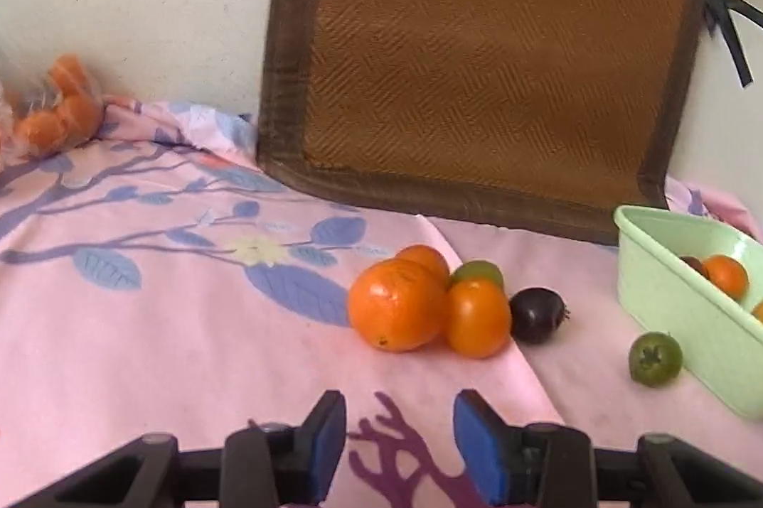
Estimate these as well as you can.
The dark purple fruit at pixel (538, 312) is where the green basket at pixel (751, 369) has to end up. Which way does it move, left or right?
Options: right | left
left
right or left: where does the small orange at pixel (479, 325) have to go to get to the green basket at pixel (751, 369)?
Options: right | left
right
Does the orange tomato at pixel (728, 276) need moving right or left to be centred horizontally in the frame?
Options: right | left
left
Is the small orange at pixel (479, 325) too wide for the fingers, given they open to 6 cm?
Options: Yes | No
No
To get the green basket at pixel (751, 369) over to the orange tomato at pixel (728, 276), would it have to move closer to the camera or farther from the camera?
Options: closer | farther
farther
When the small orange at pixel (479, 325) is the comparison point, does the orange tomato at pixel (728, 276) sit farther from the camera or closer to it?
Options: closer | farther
farther
